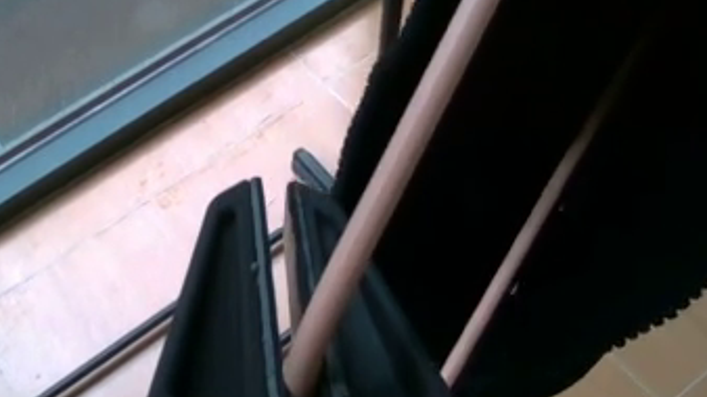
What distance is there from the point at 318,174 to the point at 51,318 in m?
0.562

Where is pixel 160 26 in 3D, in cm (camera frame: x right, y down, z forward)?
(-38.3, -34.3, 132.7)

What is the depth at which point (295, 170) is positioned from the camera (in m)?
1.334

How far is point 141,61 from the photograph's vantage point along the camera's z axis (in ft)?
4.421

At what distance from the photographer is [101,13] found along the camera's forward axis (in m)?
1.199

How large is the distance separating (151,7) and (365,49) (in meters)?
0.468

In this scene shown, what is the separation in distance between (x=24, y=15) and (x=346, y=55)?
67.5 centimetres

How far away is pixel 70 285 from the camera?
118.4 cm

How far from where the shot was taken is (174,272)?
120.7cm

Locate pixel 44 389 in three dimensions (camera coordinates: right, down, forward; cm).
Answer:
(-52.0, 32.5, 107.4)

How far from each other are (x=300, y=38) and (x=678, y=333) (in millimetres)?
919

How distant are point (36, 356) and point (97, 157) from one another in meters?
0.415

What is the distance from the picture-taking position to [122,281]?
1191 millimetres

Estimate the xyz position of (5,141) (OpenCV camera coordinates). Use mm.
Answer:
(-664, -114, 1222)

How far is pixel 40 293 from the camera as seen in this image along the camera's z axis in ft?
3.840

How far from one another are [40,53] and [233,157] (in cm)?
41.1

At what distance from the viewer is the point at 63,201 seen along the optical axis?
1.280 metres

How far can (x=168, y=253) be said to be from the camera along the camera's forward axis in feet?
4.027
